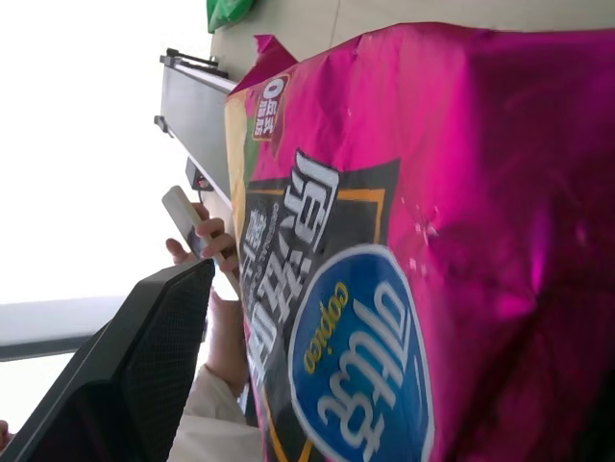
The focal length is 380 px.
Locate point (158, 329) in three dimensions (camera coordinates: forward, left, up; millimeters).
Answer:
(69, 28, -18)

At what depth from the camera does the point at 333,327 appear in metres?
0.09

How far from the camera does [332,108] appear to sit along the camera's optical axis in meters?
0.10

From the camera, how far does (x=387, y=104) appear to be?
76 mm

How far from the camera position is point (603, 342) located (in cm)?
5.4

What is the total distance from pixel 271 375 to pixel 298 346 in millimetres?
21

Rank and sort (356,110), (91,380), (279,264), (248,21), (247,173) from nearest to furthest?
(91,380), (356,110), (279,264), (247,173), (248,21)

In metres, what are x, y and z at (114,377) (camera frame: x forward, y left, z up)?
(0.058, 0.030, -0.023)

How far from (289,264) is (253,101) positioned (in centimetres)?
6.8

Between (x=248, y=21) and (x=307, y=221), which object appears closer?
(x=307, y=221)

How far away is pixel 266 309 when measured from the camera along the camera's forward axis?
0.400 ft

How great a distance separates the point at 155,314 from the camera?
0.07 m

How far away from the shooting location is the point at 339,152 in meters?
0.09

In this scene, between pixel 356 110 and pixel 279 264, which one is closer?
pixel 356 110

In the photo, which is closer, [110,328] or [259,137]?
[110,328]

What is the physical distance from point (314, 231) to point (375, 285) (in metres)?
0.03

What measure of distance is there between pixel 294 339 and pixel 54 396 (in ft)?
0.18

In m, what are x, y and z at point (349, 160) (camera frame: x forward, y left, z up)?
(0.086, -0.010, 0.017)

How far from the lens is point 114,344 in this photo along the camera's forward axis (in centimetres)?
6.3

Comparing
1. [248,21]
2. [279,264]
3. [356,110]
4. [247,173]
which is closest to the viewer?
[356,110]

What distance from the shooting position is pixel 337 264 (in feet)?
0.28

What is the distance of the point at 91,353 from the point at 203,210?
436mm
